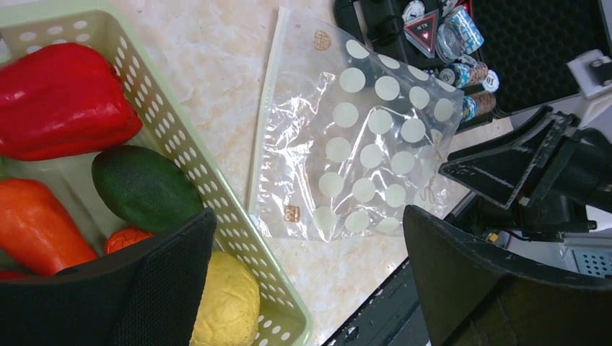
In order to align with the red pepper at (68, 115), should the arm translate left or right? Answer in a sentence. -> To reach the red pepper at (68, 115), the hand has to go left.
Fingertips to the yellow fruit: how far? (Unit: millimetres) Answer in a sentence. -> From the fingertips, the distance to the yellow fruit comes to 129 millimeters.
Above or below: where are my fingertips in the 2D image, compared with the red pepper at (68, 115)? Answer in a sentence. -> In the 2D image, the fingertips are below the red pepper at (68, 115).
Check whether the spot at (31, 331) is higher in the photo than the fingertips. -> No.
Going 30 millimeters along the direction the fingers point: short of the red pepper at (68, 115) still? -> yes
